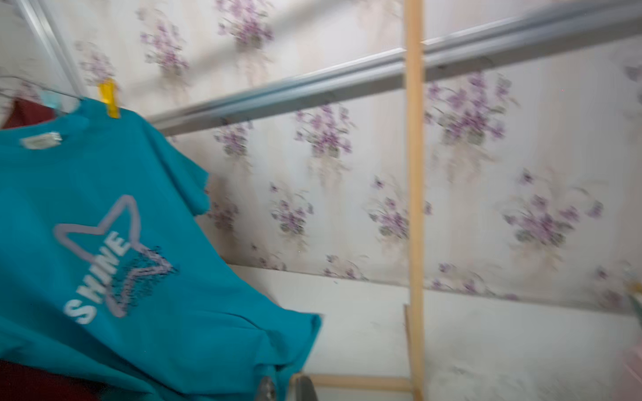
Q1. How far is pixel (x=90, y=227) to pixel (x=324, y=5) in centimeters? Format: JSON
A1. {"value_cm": 46.6}

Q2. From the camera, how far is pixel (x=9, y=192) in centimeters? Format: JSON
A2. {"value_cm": 30.0}

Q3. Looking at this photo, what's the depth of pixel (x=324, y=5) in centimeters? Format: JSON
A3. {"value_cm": 49.4}

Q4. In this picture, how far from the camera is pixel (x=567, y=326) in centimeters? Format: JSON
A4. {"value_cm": 47.3}

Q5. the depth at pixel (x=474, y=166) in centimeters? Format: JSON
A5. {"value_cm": 51.3}

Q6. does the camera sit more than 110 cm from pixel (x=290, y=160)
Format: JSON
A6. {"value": false}

